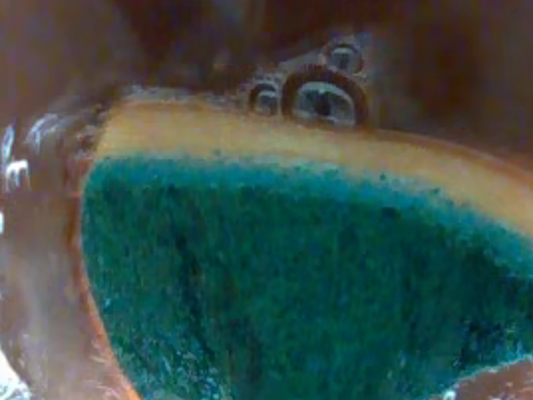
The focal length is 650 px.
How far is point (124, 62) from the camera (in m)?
0.076
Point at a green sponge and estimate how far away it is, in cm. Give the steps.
Pixel: (313, 289)
Opposite edges: (114, 122), (426, 399)
Size in the image = √((426 - 114)² + (399 - 122)²) = 417 px
Physical size ≈ 5.1 cm
Distance = focal length · physical size / size in the image = 650 · 5.1 / 417 = 7.9 cm
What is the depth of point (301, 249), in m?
0.075
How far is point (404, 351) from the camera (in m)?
0.078
